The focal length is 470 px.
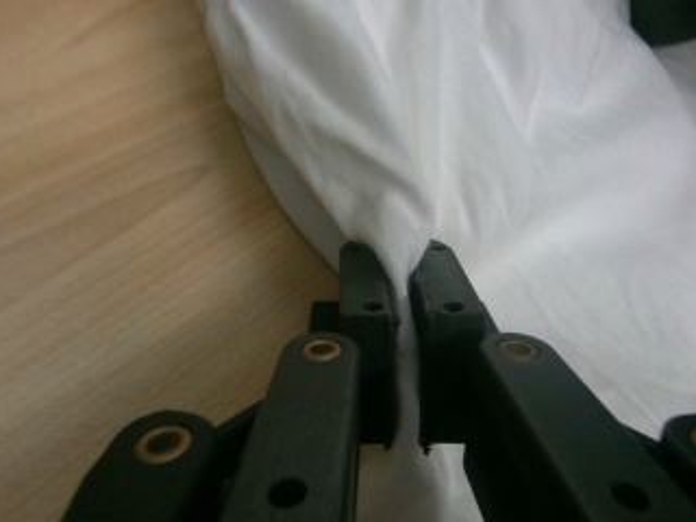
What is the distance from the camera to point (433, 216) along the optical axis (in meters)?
0.10

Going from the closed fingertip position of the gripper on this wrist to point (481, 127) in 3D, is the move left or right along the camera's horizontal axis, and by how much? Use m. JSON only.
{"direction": "right", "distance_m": 0.027}

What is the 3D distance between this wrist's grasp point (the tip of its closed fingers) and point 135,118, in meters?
0.07

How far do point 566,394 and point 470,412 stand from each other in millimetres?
20

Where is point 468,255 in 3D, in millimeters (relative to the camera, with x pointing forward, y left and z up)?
(118, -30, 1)

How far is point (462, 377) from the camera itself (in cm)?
7.9

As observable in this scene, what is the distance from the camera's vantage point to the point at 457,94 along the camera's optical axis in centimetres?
13.1

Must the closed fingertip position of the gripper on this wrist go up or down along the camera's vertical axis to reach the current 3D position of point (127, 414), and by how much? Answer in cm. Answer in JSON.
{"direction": "down", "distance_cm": 2.3}

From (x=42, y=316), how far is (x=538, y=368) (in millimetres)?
94

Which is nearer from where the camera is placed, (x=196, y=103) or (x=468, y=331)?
(x=468, y=331)

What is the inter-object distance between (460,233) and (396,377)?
0.05 meters

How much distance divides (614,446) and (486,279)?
7.1 cm

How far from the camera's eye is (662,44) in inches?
7.42

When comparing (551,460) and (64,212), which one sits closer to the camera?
(551,460)

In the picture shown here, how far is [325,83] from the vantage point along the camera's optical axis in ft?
0.33

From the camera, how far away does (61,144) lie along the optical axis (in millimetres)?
109

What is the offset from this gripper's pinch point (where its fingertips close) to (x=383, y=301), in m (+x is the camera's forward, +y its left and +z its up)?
(-0.031, 0.003, 0.001)

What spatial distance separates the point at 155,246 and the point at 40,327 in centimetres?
2.8

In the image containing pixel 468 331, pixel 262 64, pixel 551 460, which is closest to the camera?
pixel 551 460

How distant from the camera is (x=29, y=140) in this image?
0.353 feet

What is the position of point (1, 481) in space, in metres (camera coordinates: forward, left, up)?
(0.085, 0.063, -0.040)

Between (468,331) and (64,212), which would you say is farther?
(64,212)

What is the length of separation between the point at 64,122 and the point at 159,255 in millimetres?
41

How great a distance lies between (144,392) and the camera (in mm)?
96

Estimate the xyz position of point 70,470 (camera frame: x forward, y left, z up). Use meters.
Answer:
(0.088, 0.052, -0.040)

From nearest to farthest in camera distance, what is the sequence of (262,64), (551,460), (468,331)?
(551,460)
(468,331)
(262,64)

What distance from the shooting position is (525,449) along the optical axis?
57 millimetres
